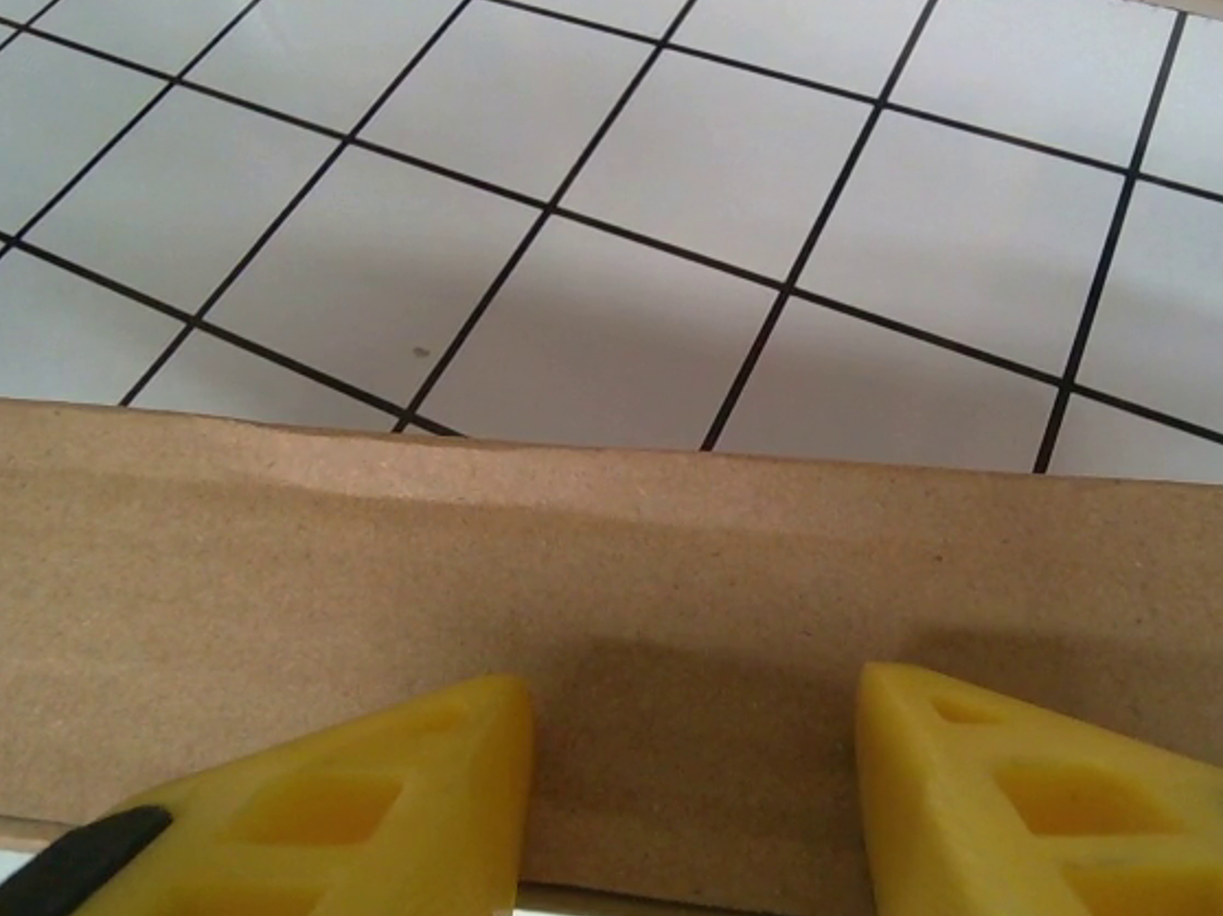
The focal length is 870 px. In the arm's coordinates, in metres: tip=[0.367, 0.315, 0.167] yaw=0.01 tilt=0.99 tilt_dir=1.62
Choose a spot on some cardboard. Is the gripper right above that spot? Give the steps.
Cardboard: at (204, 590)
Spot straight below the gripper: (693, 721)
Gap right in the picture ≈ -0.059 m
Gap up in the picture ≈ 0.017 m
Picture right, in the arm's axes = (cos(yaw), sin(yaw)) = (cos(0.01), sin(0.01)) = (1.000, 0.010)
Picture up, in the arm's axes = (-sin(yaw), cos(yaw)) = (-0.010, 1.000)
Move = gap right × picture right + gap up × picture up = -0.059 × (1.000, 0.010) + 0.017 × (-0.010, 1.000) = (-0.059, 0.016) m
New position = tip + move = (0.367, 0.315) + (-0.059, 0.016) = (0.308, 0.331) m
Length of the move = √((-0.059)² + 0.016²) = 0.061 m
Lined up (within 0.02 m)? 0.061 ≥ 0.02, so no
